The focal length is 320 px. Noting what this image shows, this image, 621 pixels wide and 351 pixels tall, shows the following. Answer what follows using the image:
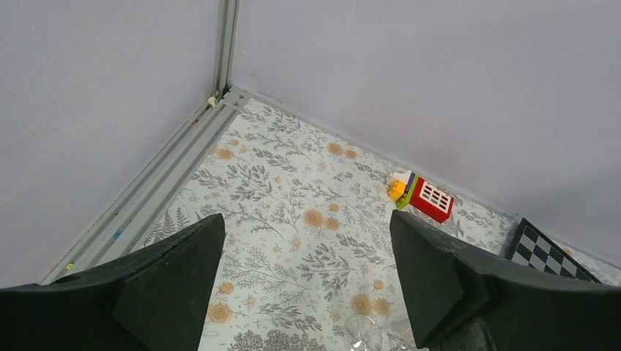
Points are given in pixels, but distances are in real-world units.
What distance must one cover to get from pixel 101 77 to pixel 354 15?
42.6 centimetres

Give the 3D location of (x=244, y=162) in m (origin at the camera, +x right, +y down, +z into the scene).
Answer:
(-0.138, -0.033, 0.650)

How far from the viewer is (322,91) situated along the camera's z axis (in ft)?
2.354

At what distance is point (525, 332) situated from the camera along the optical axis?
57 millimetres

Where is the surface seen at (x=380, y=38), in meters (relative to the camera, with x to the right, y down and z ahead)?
(0.130, -0.266, 0.593)

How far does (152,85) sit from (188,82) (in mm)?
122

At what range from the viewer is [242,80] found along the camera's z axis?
0.765 meters

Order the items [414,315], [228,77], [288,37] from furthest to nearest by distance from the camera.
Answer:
[228,77], [288,37], [414,315]

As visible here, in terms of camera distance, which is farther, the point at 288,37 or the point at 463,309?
the point at 288,37

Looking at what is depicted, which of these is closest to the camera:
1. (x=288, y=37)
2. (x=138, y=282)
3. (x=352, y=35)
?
(x=138, y=282)

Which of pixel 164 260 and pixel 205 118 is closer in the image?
pixel 164 260

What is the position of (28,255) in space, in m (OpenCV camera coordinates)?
(-0.383, 0.104, 0.421)

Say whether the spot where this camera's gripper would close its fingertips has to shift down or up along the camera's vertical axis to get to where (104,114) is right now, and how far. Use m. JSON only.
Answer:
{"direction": "up", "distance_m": 0.109}

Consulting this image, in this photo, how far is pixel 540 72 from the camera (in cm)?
55.2

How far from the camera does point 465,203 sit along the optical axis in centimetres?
78.2

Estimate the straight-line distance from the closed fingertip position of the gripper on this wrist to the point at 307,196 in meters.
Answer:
0.500

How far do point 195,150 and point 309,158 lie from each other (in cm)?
24.1

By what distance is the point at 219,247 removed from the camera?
0.465 feet

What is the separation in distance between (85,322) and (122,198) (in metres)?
0.578

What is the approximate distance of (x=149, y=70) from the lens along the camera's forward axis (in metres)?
0.490

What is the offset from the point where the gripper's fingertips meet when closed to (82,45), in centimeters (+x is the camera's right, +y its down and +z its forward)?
(-25.6, -16.8, 20.0)

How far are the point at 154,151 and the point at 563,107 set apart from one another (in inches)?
31.14

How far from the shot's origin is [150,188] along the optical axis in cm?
56.8

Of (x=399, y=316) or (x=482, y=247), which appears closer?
(x=399, y=316)

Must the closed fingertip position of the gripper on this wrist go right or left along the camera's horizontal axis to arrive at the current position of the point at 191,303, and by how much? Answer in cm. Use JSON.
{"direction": "left", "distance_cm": 3.9}

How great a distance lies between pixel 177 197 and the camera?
1.845ft

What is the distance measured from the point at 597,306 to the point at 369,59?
64.4 cm
